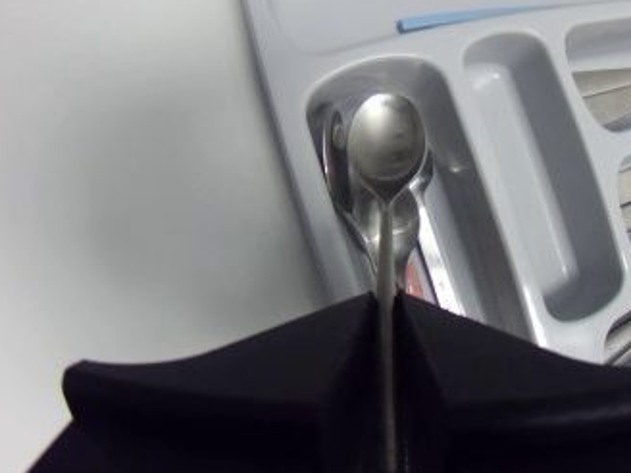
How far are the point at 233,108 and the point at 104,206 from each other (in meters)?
0.07

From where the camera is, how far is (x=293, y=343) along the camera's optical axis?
0.224ft

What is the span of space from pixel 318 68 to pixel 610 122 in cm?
17.0

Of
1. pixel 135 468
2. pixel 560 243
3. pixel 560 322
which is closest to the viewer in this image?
pixel 135 468

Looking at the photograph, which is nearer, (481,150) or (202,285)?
(481,150)

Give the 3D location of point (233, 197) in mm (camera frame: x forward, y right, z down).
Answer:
(189, -36, -17)

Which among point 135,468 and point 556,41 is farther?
point 556,41

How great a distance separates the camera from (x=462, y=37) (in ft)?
0.51

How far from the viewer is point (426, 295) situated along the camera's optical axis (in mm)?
184

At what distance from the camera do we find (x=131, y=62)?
19.0 centimetres

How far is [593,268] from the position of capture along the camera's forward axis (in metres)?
0.17

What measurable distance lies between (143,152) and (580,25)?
0.21 m

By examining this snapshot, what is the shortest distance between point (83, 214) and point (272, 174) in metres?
0.09

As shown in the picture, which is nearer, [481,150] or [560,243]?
[481,150]

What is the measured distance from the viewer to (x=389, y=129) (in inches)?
5.60

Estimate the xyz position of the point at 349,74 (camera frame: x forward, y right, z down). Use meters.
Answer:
(0.161, 0.012, -0.063)

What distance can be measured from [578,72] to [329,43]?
139 millimetres

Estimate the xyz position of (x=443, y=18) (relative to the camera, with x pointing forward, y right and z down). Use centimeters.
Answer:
(19.4, 6.2, -11.0)

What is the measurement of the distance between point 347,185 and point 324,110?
0.104 feet

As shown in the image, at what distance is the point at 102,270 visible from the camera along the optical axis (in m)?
0.18

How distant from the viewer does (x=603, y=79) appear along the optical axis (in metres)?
0.20

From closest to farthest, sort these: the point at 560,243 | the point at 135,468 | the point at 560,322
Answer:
the point at 135,468, the point at 560,322, the point at 560,243

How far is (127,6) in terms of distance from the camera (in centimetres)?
19.1
